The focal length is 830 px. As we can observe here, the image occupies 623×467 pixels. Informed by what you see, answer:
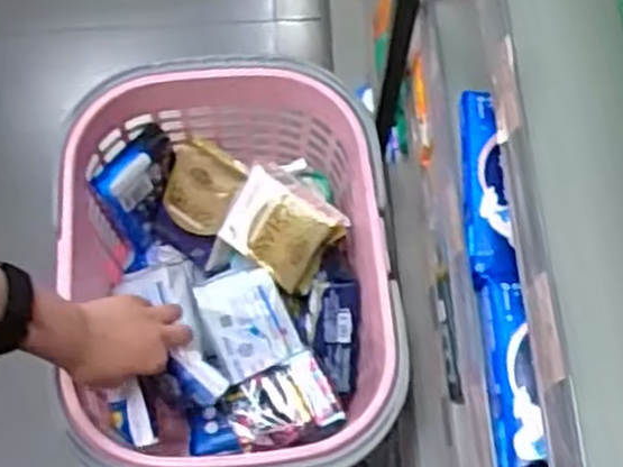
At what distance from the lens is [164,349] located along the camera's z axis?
71.1cm

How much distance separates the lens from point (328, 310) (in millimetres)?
833

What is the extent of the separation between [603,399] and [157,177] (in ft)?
1.674

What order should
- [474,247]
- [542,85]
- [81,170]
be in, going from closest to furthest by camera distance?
[474,247] < [542,85] < [81,170]

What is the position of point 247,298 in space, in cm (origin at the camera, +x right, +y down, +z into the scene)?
(-6.5, 6.6, 84.9)

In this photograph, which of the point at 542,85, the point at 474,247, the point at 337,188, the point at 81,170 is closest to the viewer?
the point at 474,247

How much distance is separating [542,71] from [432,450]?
0.373 metres

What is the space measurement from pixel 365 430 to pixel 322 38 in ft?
3.711

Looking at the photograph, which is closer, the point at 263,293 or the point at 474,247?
the point at 474,247

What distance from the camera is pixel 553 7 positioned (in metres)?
0.615

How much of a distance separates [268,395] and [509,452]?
1.072 feet

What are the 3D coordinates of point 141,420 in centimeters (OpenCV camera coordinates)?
(-15.8, 17.5, 77.3)

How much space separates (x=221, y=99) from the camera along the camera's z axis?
84.2 cm

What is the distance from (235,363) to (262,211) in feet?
0.516

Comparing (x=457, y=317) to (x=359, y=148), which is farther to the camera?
(x=359, y=148)

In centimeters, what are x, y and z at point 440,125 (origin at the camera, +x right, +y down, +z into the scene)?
(11.5, -9.7, 75.0)

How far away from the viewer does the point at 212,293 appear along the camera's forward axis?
85.2 cm

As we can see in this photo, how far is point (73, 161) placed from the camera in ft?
2.608

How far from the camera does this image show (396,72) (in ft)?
2.586

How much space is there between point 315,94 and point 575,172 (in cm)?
25.7

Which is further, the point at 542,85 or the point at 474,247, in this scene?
the point at 542,85

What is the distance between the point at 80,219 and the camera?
2.741ft

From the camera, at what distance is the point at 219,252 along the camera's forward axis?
3.012ft
